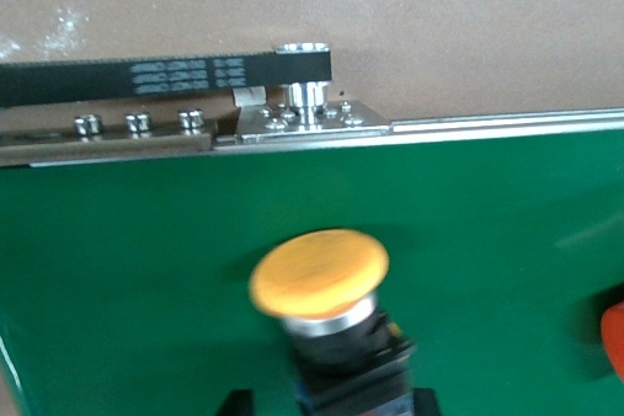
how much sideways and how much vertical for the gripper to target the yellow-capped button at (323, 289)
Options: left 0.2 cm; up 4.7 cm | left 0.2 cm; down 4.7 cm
left 0.2 cm; up 4.7 cm
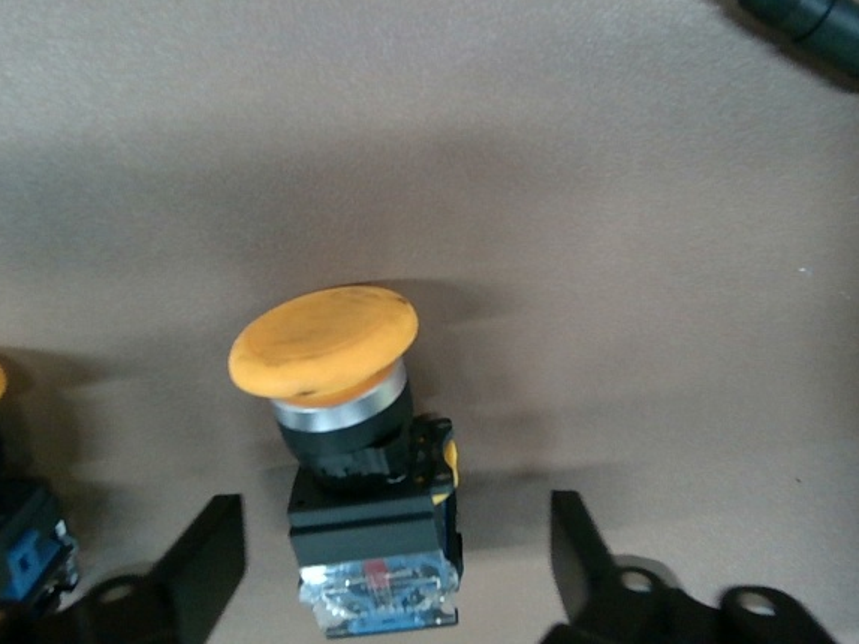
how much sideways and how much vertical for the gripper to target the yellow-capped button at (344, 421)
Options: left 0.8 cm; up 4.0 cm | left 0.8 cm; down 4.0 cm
left 0.8 cm; up 4.0 cm
